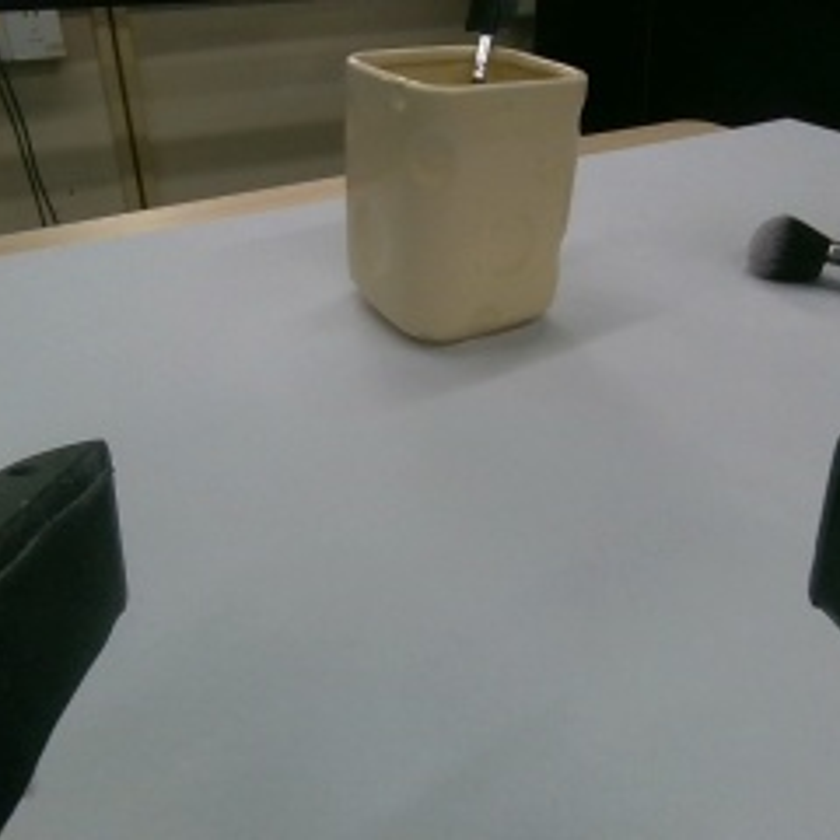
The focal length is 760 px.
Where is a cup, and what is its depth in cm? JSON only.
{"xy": [460, 148], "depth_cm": 28.1}
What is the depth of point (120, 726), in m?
0.185
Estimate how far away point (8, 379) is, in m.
0.312
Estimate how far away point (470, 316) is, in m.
0.330
